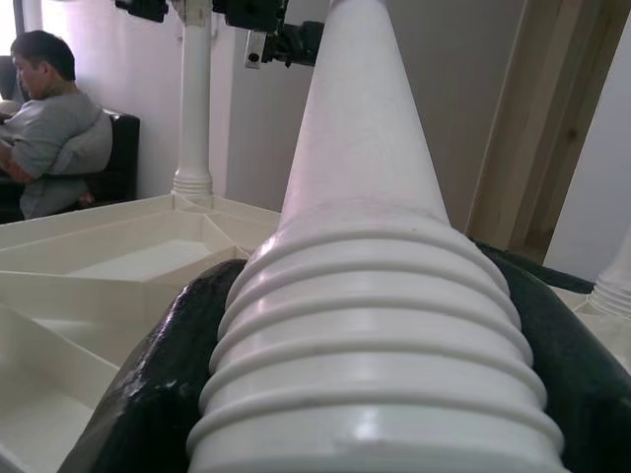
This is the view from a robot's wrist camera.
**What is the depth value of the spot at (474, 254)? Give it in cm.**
6.4 centimeters.

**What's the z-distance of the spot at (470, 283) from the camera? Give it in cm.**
6.1 centimeters.

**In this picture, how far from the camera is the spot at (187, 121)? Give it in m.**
0.539 meters.

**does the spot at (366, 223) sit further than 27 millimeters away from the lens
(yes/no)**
Yes.

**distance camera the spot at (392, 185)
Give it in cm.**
6.7 centimeters.

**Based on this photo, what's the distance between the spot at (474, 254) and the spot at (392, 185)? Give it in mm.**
17 millimeters.

